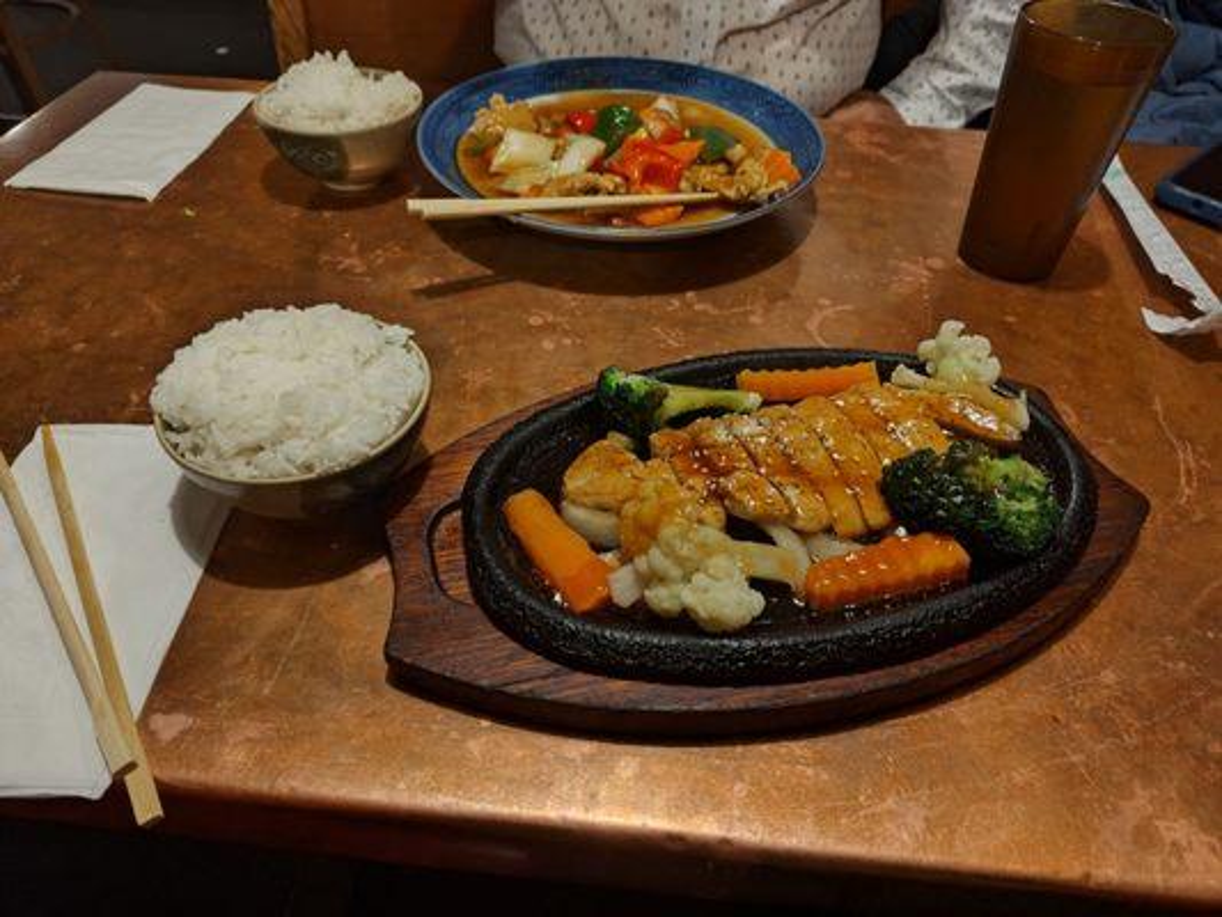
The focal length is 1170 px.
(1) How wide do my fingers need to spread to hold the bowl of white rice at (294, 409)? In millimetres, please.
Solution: 112 mm
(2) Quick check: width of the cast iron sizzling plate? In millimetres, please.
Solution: 128 mm
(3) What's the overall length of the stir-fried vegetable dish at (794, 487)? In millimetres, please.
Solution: 219 mm
